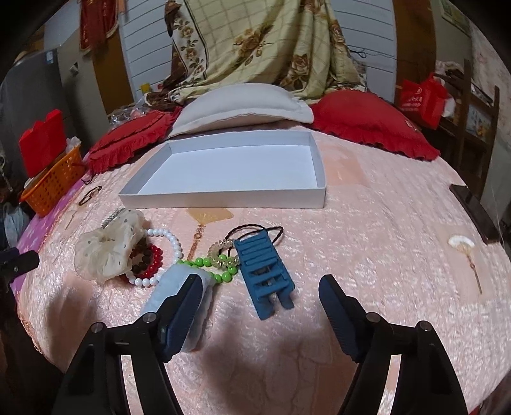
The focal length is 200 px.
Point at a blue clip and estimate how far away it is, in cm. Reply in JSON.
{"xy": [265, 274], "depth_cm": 14.4}
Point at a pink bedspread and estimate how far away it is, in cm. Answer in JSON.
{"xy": [385, 223], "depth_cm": 21.9}
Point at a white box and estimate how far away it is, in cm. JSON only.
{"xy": [272, 167], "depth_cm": 32.9}
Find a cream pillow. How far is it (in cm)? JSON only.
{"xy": [240, 104], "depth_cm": 43.5}
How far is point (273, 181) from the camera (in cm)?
29.9
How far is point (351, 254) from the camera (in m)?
0.197
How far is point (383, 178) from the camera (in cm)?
28.8
